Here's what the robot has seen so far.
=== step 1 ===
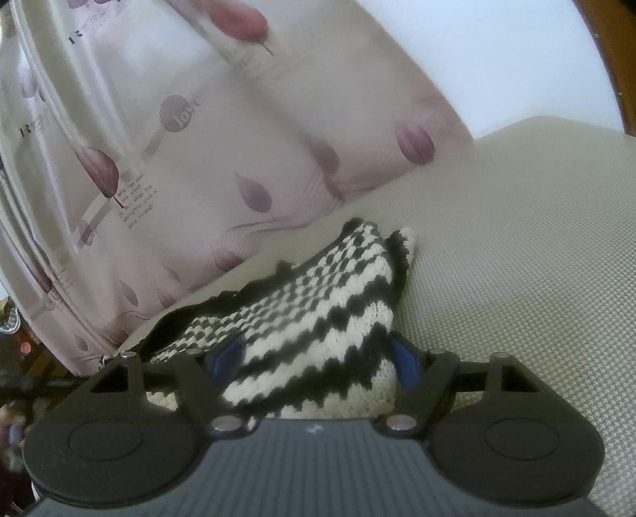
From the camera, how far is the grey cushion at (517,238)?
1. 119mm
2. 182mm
2.
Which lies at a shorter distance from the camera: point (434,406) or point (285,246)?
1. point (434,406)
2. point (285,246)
1.
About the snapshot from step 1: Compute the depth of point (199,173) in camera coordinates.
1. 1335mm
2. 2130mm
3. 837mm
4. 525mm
4.
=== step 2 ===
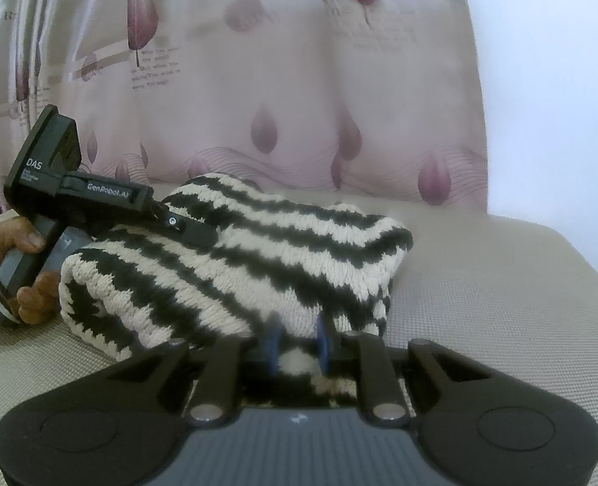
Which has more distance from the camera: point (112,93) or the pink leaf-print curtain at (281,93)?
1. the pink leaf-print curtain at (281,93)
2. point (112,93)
2.
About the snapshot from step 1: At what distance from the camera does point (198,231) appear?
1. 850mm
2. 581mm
2.
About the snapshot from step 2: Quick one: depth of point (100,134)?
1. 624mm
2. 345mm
1.
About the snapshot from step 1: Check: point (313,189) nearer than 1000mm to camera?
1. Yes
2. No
1.
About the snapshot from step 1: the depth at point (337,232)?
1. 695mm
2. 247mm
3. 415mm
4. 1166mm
3.
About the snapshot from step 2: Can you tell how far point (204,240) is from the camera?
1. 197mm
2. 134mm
1.
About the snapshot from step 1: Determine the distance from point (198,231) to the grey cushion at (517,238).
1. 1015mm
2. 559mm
2.
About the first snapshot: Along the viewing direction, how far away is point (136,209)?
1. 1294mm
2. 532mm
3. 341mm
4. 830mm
2.
